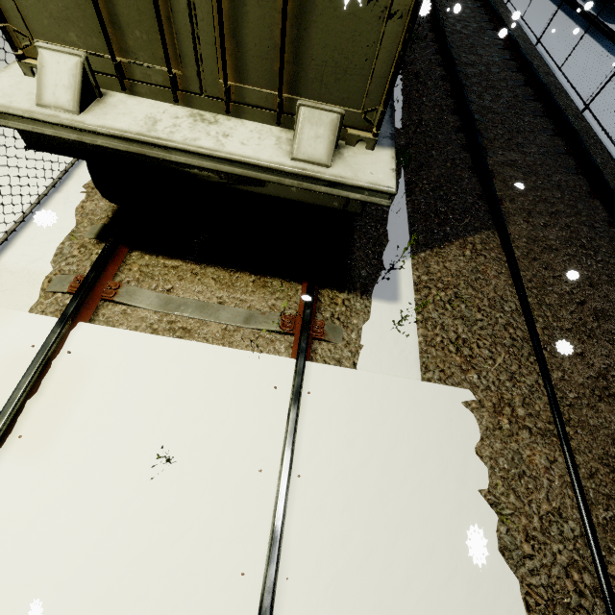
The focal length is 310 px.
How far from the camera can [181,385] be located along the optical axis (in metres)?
2.62

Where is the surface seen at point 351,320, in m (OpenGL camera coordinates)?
(0.47, -0.14, -3.33)

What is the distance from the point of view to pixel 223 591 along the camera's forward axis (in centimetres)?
198

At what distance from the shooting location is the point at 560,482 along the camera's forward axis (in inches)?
101

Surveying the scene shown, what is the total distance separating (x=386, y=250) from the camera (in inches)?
157

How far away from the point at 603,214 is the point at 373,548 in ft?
19.2

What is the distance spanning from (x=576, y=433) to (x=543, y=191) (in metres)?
3.94

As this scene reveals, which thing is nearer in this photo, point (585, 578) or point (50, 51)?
point (50, 51)

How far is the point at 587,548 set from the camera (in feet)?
7.70

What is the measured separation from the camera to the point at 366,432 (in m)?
2.62

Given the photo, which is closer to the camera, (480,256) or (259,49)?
(259,49)

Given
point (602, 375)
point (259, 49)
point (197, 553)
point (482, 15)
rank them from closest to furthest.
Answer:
1. point (259, 49)
2. point (197, 553)
3. point (602, 375)
4. point (482, 15)

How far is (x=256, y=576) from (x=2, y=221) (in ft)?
14.2

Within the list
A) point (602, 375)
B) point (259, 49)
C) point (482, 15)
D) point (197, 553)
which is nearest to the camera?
point (259, 49)

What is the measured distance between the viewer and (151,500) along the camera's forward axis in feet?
7.17

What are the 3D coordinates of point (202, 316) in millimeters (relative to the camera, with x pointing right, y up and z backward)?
(-1062, -92, -3104)

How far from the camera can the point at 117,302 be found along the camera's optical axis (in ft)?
9.91

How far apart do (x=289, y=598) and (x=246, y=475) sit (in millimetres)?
788

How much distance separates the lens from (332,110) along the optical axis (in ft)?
6.58

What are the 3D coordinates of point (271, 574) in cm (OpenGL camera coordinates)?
(-23, -172, -198)

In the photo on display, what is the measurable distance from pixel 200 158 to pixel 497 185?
15.5ft

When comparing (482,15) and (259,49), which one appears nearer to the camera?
(259,49)

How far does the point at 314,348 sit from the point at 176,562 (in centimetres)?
190
